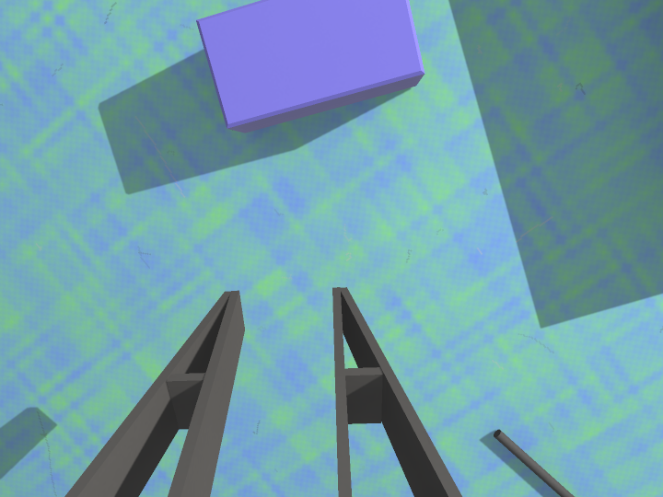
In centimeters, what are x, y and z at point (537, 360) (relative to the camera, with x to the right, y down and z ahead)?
(7.0, 3.8, 16.7)

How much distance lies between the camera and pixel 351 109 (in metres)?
0.156

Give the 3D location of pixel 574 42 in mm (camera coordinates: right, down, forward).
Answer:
(74, -63, 148)

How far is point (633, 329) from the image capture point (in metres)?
0.163

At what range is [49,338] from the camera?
177 millimetres

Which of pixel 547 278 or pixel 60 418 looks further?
pixel 60 418

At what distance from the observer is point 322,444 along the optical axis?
17.7 cm

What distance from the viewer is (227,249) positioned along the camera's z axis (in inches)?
6.56

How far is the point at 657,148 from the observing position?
0.152 m

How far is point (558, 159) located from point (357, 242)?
6.9 centimetres

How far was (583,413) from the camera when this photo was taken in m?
0.169

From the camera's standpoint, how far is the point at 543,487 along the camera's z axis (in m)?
0.175

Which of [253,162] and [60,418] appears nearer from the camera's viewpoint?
[253,162]

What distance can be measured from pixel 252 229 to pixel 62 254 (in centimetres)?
6.9

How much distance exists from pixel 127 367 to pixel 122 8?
0.122m

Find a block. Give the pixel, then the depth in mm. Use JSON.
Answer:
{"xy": [308, 57], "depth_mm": 131}
